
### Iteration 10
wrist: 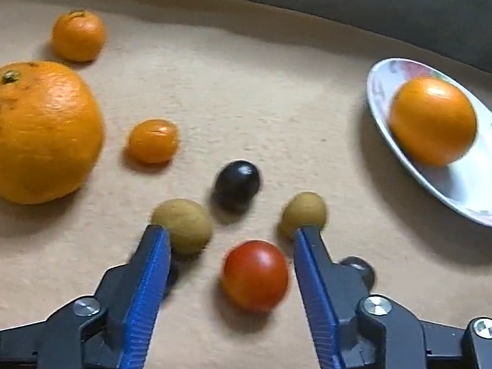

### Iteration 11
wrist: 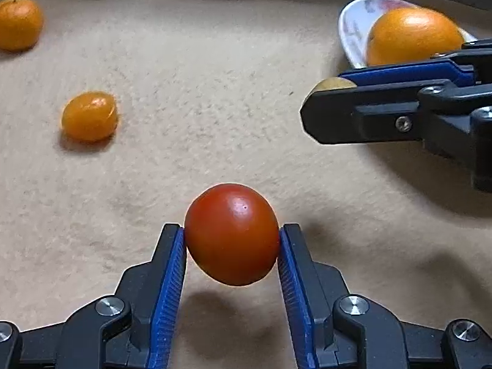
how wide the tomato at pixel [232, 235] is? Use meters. Approx. 0.03 meters
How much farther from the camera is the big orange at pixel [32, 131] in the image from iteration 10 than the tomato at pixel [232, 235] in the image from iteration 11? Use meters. 0.03 meters
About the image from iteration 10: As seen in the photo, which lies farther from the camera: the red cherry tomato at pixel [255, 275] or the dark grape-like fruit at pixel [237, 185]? The dark grape-like fruit
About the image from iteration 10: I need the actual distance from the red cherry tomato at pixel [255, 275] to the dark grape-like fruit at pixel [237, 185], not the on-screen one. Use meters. Approx. 0.05 meters
